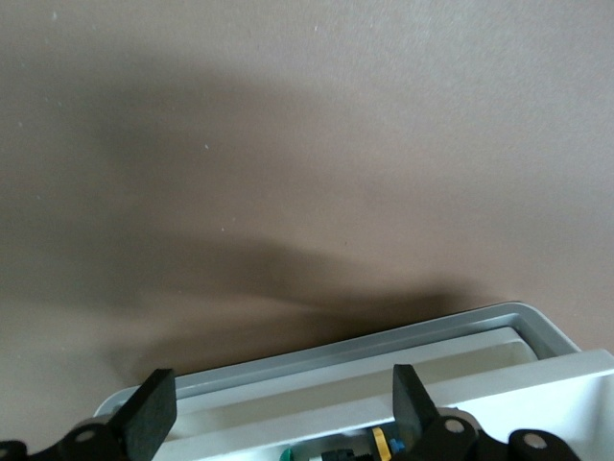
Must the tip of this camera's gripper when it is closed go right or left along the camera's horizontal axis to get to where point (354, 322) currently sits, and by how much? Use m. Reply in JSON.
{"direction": "right", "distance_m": 0.039}

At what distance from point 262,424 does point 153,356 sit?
4.08 inches

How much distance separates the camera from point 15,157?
0.181 metres

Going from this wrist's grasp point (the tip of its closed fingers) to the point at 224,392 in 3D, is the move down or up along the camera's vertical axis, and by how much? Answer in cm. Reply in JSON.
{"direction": "down", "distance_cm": 3.6}

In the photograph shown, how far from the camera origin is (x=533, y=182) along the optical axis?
0.202 metres

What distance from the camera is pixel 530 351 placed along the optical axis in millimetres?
210

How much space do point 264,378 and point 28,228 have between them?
0.159 metres

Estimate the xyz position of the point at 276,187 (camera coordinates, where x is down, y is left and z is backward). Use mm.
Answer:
(-25, 17, -196)

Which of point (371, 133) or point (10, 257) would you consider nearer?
point (371, 133)

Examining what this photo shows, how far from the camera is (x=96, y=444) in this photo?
9.9 centimetres

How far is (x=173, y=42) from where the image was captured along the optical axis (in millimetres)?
162

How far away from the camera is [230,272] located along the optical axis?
0.218m

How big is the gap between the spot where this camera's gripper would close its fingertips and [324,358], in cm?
7.2

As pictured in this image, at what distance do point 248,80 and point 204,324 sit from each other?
0.148 meters

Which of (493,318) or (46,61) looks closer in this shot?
(46,61)

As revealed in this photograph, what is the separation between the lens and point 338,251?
0.706ft

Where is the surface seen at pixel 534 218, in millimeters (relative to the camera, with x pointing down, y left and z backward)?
(-9, -129, -212)

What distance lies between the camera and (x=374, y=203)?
20.2 cm

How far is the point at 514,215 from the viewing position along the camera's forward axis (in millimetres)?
210

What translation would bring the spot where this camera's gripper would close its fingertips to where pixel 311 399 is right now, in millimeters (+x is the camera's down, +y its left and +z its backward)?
(33, -11, -50)

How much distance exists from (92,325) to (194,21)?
0.186 m

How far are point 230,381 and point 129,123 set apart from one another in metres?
0.161

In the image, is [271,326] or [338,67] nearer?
[338,67]

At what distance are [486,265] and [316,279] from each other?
0.104 m

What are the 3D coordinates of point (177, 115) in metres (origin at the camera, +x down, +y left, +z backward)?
(-0.057, 0.063, -0.176)
